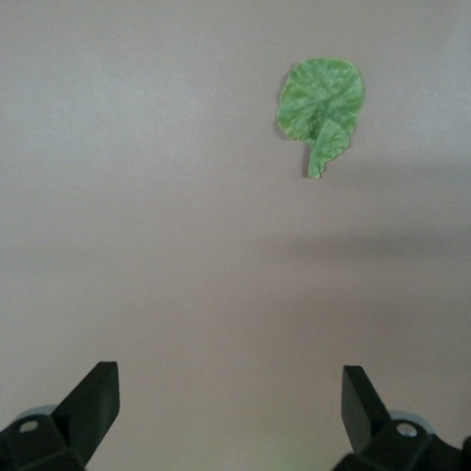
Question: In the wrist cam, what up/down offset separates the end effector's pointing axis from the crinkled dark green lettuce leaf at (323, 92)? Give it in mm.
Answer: 222 millimeters up.

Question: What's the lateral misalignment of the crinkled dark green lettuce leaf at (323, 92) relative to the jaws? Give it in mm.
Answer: 97 millimeters to the right.

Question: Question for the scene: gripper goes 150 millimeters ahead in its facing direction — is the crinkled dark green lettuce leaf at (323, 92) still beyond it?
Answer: Yes.

